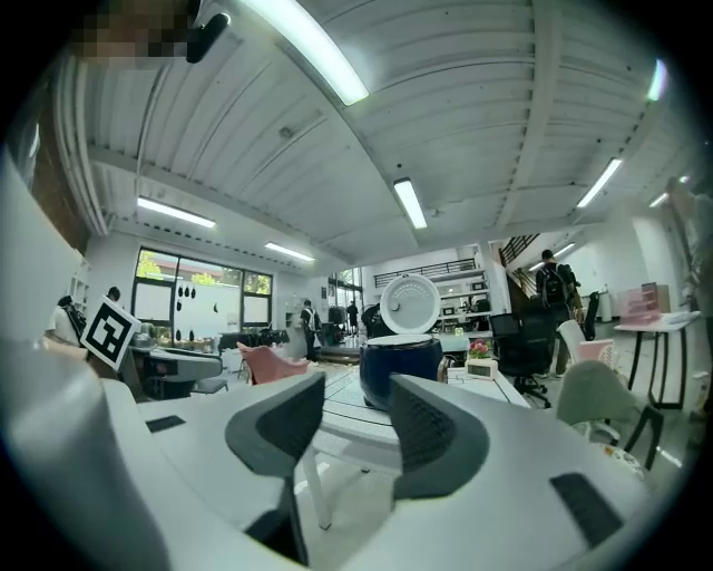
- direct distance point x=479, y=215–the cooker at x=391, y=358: 365 centimeters
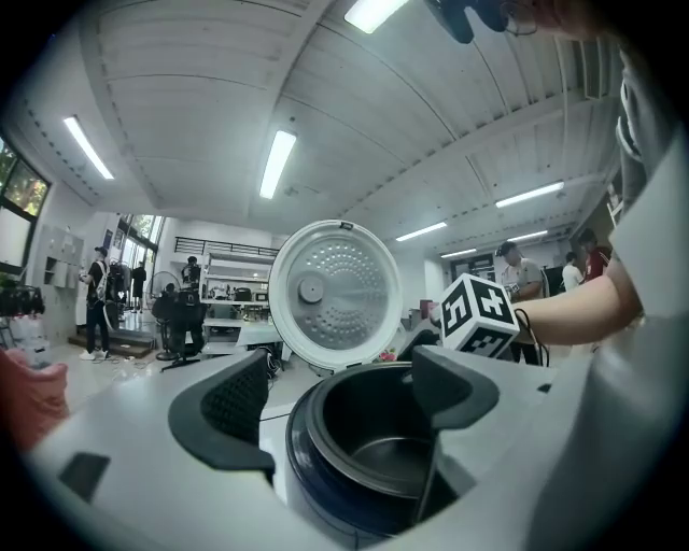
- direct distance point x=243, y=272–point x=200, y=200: 165 centimeters
